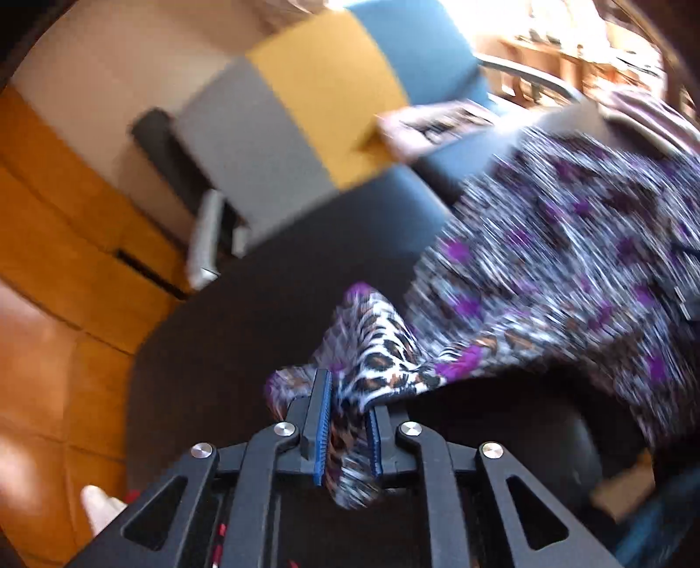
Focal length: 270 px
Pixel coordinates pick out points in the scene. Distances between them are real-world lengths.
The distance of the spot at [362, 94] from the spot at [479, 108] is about 39.7 cm.
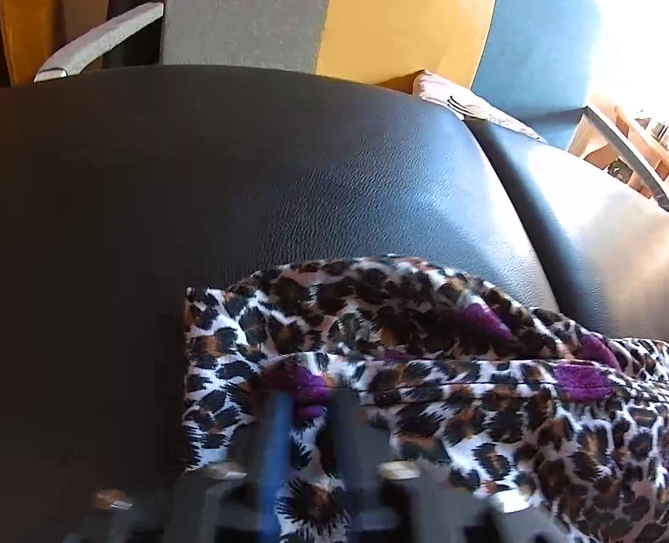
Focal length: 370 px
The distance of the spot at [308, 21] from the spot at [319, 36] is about 4.6 cm.
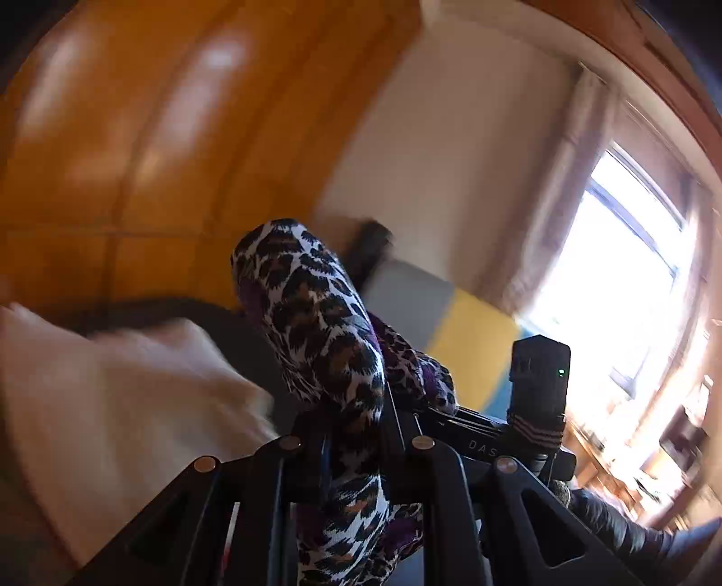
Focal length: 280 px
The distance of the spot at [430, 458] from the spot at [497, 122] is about 166.2 cm.
